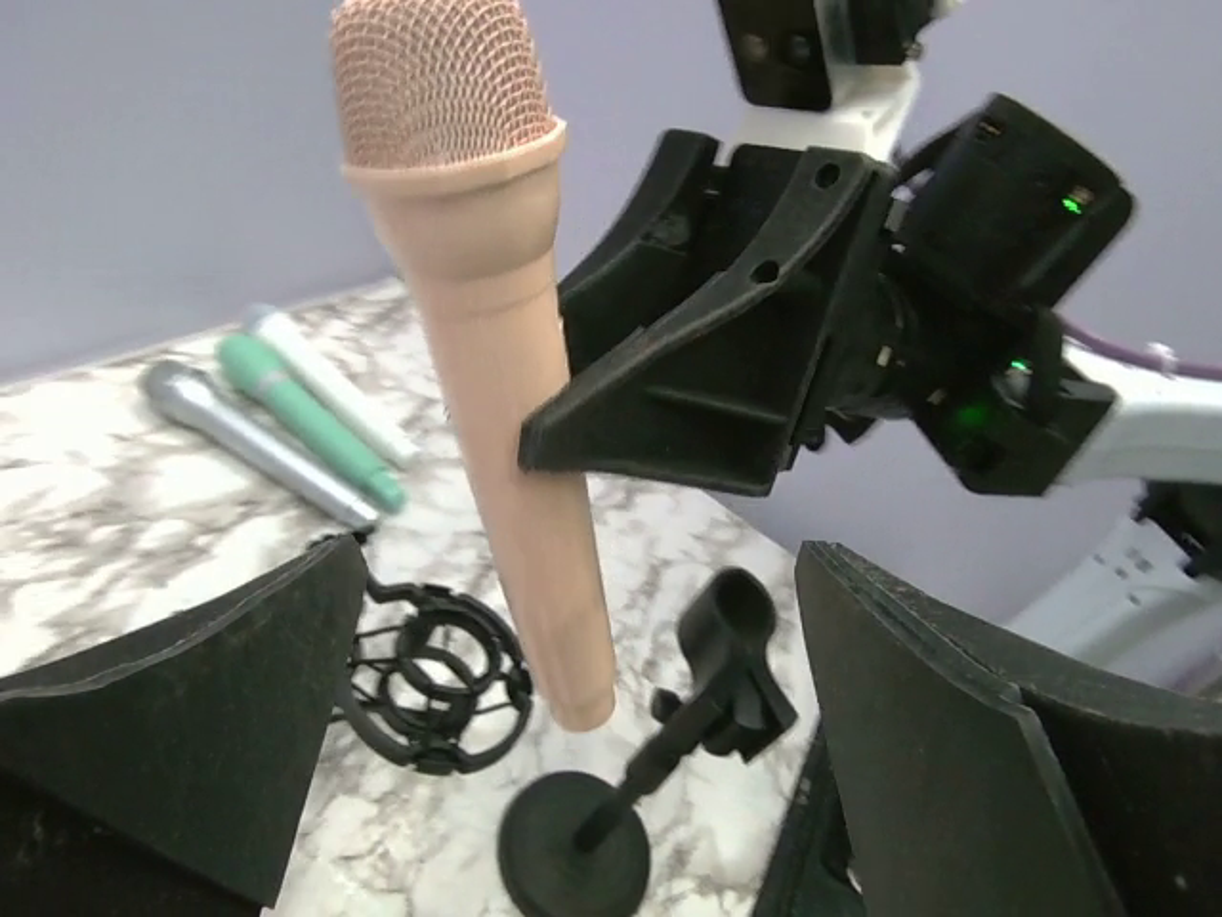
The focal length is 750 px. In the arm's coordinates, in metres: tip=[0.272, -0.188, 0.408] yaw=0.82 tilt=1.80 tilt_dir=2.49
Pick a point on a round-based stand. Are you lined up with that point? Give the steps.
Round-based stand: at (554, 879)
Where the gripper would land, going straight down: below the image
Gap right in the image: about 0.122 m
Gap up in the image: about 0.126 m
Image right, in the arm's axes = (cos(yaw), sin(yaw)) = (cos(0.82), sin(0.82)) = (0.682, 0.731)
Image up, in the arm's axes = (-sin(yaw), cos(yaw)) = (-0.731, 0.682)
Move = gap right * image right + gap up * image up = 0.122 * (0.682, 0.731) + 0.126 * (-0.731, 0.682) = (-0.009, 0.175) m
New position = tip + move = (0.272, -0.188) + (-0.009, 0.175) = (0.263, -0.013) m
Length of the move = sqrt((-0.009)^2 + 0.175^2) = 0.175 m
Lined up (within 0.02 m)? 0.175 >= 0.02, so no
